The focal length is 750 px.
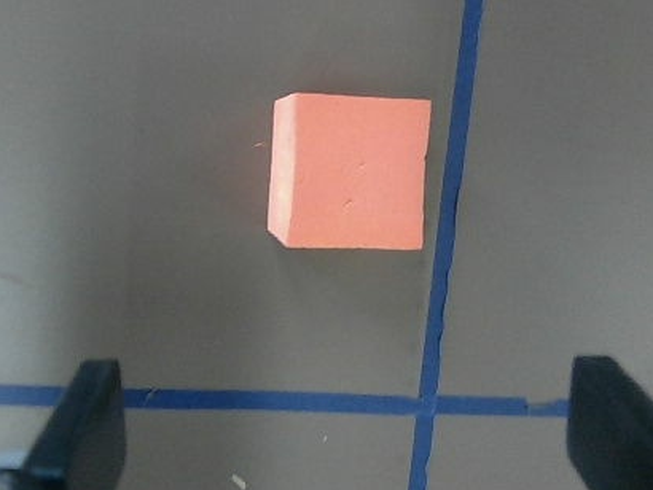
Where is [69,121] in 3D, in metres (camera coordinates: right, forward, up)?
(-0.119, 0.337, 0.057)

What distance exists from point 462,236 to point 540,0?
12.4 cm

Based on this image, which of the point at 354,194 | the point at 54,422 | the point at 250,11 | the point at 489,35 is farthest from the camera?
the point at 489,35

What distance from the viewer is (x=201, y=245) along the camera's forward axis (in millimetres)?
357

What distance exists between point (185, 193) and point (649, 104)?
242 millimetres

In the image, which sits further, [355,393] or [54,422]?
[355,393]

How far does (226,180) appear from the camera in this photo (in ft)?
1.164

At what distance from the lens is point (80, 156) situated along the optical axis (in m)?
0.340

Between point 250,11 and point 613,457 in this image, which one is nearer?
point 613,457

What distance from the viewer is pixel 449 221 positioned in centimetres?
37.9

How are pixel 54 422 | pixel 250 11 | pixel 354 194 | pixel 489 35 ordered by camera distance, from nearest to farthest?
pixel 54 422
pixel 354 194
pixel 250 11
pixel 489 35

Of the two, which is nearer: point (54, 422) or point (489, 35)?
point (54, 422)

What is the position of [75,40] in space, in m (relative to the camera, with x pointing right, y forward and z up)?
(-0.115, 0.332, 0.094)

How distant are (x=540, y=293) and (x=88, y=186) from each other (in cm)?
23.4

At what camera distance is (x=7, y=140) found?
333mm

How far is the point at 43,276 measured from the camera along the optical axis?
345 mm

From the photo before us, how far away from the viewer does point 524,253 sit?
1.277 ft

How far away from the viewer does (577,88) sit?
15.02 inches

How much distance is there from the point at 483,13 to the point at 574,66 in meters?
0.055

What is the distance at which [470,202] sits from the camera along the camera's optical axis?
0.380 meters

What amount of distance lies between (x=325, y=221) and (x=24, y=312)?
0.152m

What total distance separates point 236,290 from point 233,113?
8.6 centimetres

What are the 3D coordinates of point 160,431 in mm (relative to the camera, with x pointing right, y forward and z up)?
(-81, 366, -91)
